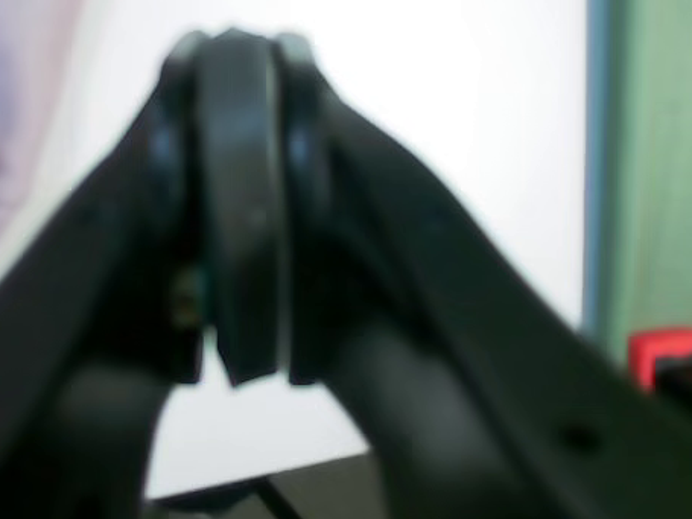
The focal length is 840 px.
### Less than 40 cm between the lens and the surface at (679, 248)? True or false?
True.

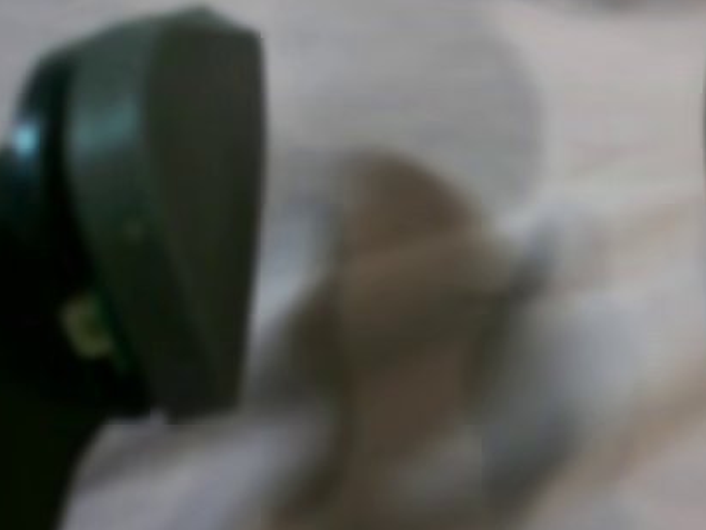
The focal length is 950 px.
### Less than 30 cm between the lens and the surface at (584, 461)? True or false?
True.

